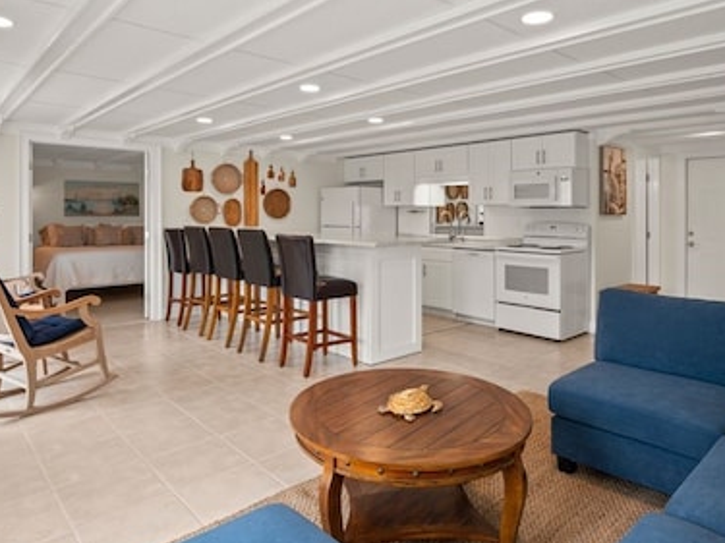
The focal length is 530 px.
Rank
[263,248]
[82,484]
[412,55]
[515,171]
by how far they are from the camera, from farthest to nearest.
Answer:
[515,171] > [263,248] > [412,55] > [82,484]

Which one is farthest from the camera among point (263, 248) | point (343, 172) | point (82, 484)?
point (343, 172)

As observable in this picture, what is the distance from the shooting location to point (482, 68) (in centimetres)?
327

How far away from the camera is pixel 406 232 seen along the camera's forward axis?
7.61 metres

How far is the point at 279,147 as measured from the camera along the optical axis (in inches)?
276

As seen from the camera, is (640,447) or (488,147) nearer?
(640,447)

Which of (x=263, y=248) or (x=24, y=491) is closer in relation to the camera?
(x=24, y=491)

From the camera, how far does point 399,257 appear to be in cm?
453

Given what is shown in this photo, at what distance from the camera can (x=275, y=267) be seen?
4.63m

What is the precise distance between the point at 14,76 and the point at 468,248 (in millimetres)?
4503

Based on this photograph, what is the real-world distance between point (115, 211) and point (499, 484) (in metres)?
8.98

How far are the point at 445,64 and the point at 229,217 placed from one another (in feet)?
14.2

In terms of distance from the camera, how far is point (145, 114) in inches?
195

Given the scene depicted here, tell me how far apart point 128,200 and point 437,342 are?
696 centimetres

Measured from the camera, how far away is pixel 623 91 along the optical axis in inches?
145

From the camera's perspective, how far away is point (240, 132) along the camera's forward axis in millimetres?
5794

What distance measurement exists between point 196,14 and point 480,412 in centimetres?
223

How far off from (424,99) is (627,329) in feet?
7.89

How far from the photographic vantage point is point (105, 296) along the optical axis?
817cm

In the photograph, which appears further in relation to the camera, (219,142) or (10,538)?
(219,142)

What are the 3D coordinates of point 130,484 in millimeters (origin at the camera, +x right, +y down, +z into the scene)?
(-1059, 971, 2489)

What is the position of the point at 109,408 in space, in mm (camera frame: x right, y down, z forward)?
(-1601, 866, 3436)

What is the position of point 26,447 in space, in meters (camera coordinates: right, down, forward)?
(-1.77, 0.92, 2.87)
